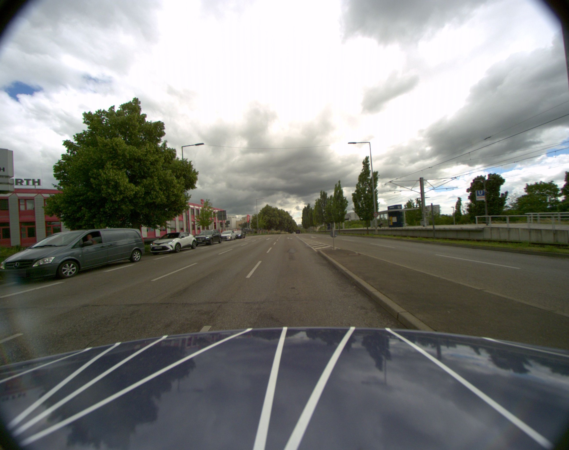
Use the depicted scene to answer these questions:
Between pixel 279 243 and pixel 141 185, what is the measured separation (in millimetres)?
12339

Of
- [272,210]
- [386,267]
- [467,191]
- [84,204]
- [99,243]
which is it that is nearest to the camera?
[386,267]

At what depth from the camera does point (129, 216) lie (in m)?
16.8

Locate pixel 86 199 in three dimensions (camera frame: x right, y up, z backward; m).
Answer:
(-12.92, 1.80, -12.97)

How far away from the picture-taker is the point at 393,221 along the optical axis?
106ft

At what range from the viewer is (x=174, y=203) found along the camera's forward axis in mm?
16173

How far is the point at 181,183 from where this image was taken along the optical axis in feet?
53.3

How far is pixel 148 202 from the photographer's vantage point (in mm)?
13950

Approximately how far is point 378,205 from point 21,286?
1126 inches

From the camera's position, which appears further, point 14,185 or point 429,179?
point 429,179

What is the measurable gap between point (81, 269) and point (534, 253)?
1851cm

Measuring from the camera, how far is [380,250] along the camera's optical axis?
12137mm

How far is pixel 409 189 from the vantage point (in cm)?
2572

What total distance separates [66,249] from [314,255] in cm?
1040

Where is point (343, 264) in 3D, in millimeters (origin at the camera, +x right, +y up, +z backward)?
(2246, -1426, -7697)

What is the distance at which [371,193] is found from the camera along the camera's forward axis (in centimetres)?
2528

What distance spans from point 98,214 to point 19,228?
22.7 metres

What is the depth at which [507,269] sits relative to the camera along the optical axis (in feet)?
21.8

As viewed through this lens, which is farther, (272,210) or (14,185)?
(272,210)

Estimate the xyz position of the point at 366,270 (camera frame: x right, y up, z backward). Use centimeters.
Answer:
(266, -141, -656)

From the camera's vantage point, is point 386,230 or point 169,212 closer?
point 169,212

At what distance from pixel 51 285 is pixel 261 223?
6079 centimetres

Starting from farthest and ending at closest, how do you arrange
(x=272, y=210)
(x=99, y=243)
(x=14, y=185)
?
(x=272, y=210)
(x=14, y=185)
(x=99, y=243)
